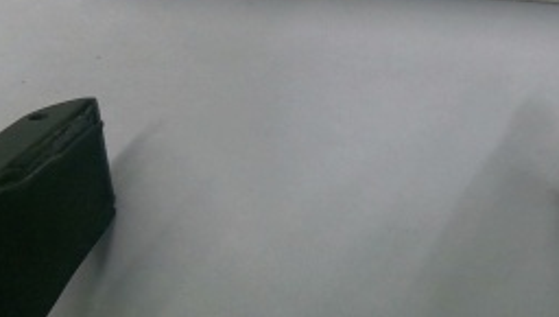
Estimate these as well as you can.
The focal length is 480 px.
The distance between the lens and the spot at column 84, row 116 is 8 cm.
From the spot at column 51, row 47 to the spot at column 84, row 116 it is 4 cm.
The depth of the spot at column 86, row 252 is 8 cm.
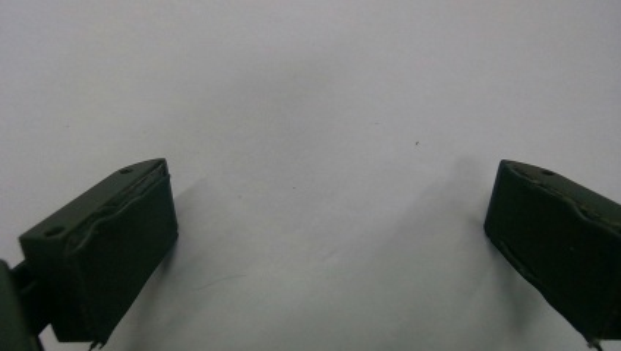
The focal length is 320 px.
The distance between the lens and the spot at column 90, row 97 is 11 cm.
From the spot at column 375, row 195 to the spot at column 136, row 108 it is 9 cm.
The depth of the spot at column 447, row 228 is 10 cm.
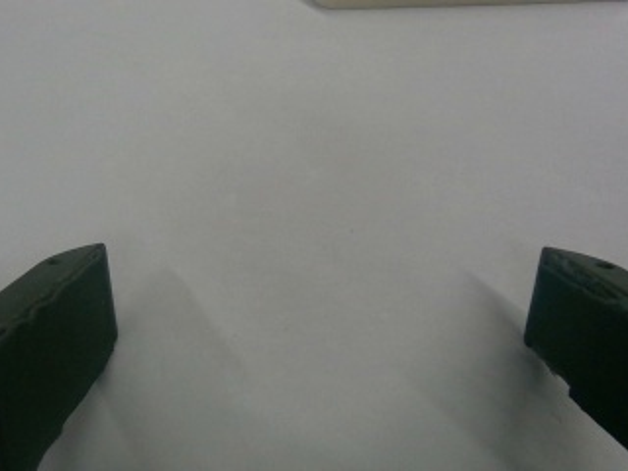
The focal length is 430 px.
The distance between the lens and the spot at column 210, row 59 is 13 cm.
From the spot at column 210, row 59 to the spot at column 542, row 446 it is 14 cm.
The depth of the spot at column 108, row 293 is 8 cm.
